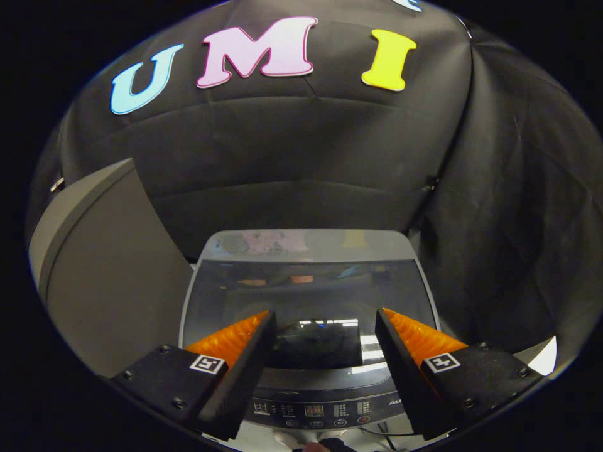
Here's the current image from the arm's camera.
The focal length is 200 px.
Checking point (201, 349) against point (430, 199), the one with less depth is point (201, 349).
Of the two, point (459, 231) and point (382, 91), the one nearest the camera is point (382, 91).
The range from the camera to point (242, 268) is 31.1 cm.
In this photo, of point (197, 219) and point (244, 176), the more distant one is point (197, 219).
